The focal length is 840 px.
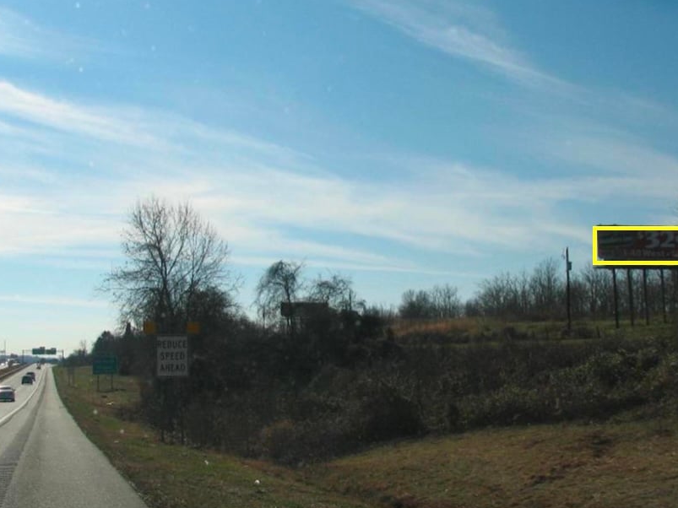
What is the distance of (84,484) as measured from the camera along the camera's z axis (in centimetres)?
1471

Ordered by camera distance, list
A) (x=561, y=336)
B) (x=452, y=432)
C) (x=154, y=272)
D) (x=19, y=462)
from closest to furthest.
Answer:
(x=19, y=462), (x=452, y=432), (x=561, y=336), (x=154, y=272)

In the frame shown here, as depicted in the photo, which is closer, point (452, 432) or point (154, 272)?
point (452, 432)

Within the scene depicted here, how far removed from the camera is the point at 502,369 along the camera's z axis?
29388mm

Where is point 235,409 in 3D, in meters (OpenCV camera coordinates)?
(-4.41, 6.67, 35.78)

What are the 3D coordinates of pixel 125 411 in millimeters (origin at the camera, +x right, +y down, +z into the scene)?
(-12241, 9026, 47700)

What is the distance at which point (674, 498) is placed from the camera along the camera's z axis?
41.1 feet

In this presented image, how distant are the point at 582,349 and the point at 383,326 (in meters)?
24.0

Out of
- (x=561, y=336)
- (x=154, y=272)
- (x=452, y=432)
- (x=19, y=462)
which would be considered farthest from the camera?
(x=154, y=272)

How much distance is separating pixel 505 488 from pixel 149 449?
1162 cm

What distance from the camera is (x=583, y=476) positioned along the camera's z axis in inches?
599

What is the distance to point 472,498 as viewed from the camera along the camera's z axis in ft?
51.6

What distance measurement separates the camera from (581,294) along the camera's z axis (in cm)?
7056

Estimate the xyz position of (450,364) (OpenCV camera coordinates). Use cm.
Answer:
(430, 429, 3250)

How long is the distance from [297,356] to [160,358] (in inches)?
948

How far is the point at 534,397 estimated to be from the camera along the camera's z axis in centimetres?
2399

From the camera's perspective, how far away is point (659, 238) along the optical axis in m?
43.0

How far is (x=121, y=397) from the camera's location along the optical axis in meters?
64.5

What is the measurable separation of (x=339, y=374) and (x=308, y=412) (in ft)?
27.0

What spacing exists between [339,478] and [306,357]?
28.7m

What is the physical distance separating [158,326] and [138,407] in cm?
614

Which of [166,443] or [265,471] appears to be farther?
[166,443]

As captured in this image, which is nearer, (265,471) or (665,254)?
(265,471)
